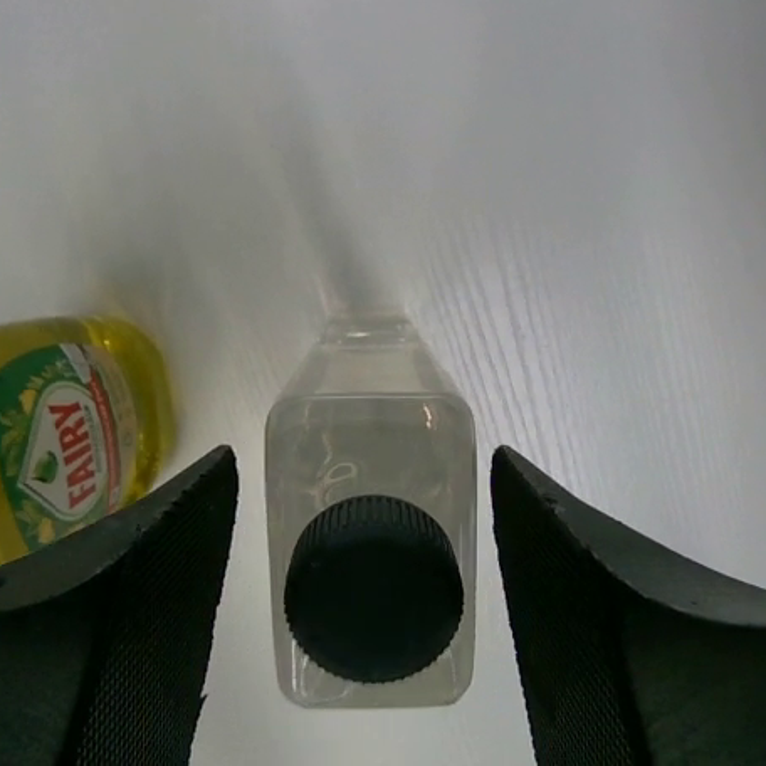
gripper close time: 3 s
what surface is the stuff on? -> pale, faintly grained surface
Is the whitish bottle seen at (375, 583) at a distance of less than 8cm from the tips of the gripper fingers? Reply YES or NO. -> YES
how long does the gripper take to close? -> It takes 3 s to close.
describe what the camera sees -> A clear bottle with a black cap sits between two dark gripper fingers, with a yellow Fairy bottle partly in view at the left.
